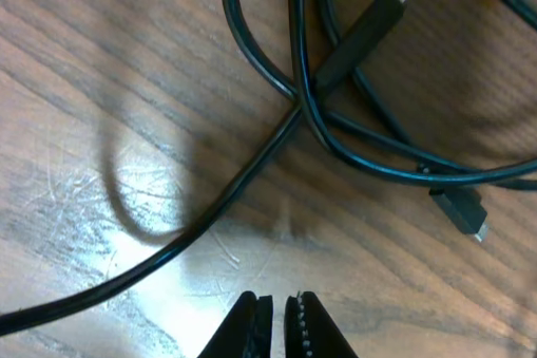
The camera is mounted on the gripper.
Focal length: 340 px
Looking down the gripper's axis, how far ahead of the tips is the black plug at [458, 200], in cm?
About 3.4 centimeters
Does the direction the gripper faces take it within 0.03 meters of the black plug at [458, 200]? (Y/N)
N
